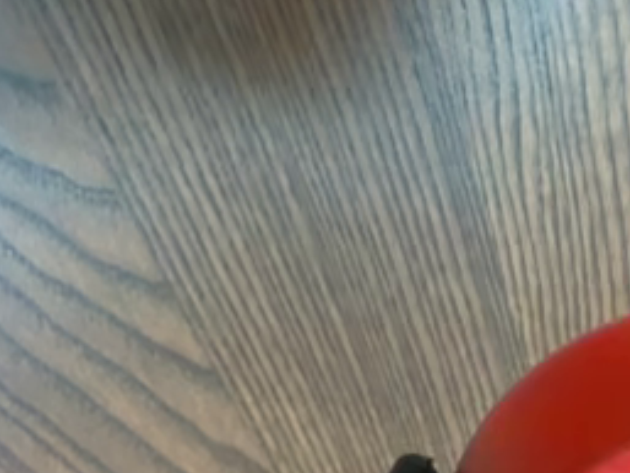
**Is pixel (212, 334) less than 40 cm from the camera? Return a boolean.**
True

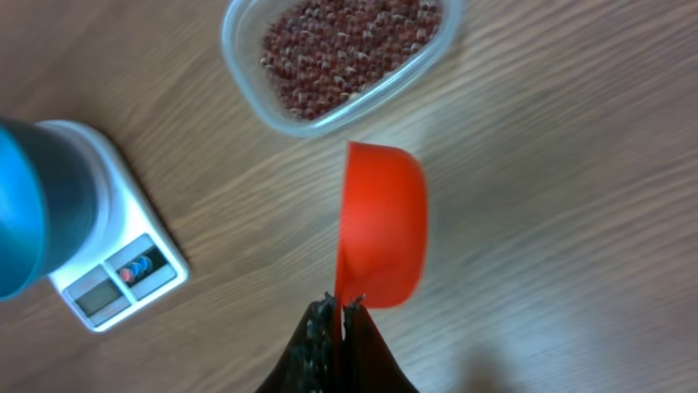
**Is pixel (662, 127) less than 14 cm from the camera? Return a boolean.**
False

